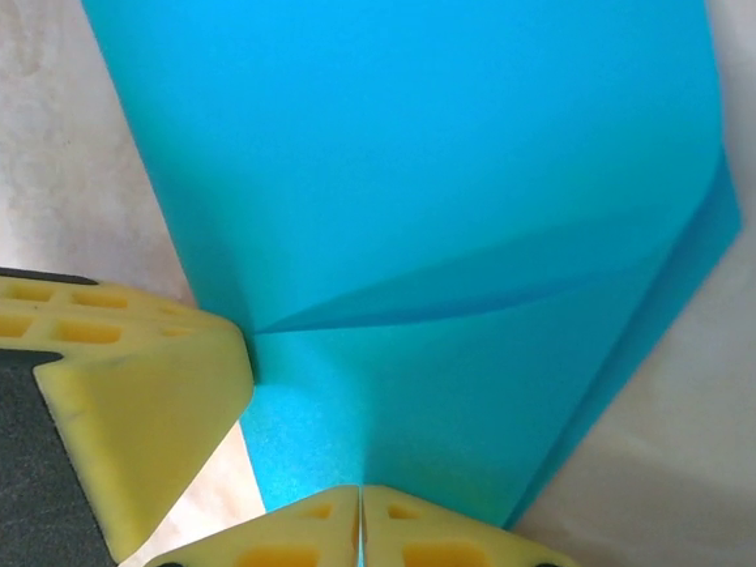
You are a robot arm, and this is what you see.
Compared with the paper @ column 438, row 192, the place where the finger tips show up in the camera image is lower.
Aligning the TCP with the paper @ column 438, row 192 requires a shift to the right.
